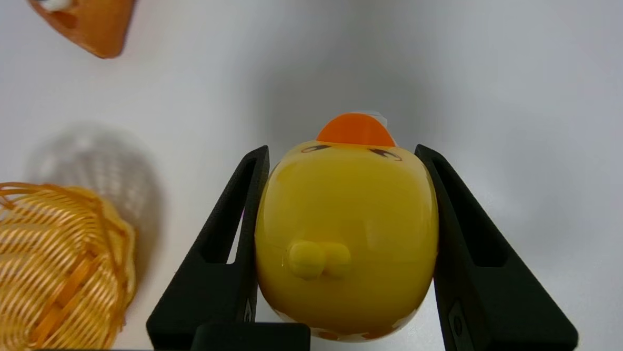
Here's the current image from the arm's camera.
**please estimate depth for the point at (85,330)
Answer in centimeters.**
~20.8 centimeters

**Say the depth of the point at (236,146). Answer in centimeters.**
~22.2 centimeters

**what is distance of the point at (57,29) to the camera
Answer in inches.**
~7.5 inches

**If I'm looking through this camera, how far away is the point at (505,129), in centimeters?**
~20.7 centimeters

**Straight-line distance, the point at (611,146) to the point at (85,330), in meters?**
~0.332 meters

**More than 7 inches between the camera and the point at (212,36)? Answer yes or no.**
yes

